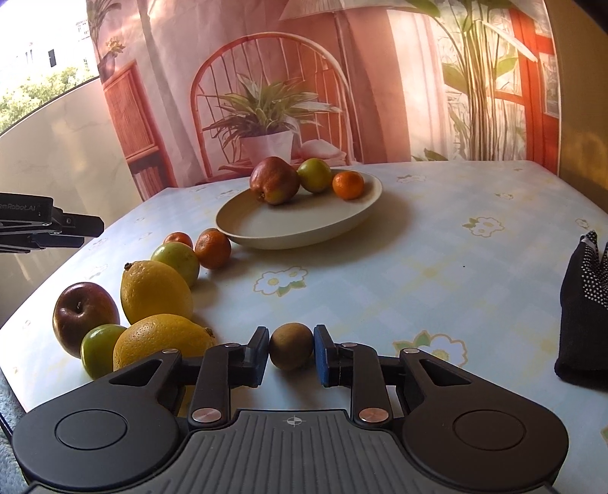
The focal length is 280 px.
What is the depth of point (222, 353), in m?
0.089
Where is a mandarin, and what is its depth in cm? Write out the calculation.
Location: (348, 185)
Edges: (331, 185), (365, 185)
Apparent span = 365 - 331 = 34 px
Physical span ~ 4.1 cm
Distance = focal length * physical span / apparent span = 280 * 4.1 / 34 = 33.8 cm
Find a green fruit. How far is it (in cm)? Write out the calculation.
Location: (314, 175)
Edges: (300, 180), (331, 170)
Apparent span = sqrt((331 - 300)**2 + (180 - 170)**2) = 33 px
Physical span ~ 4.3 cm
Distance = focal length * physical span / apparent span = 280 * 4.3 / 33 = 36.5 cm
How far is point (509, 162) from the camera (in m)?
0.383
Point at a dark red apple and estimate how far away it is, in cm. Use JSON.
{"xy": [86, 312], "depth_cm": 17.7}
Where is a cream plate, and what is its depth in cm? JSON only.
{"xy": [304, 238], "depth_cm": 24.6}
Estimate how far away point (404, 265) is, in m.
0.218
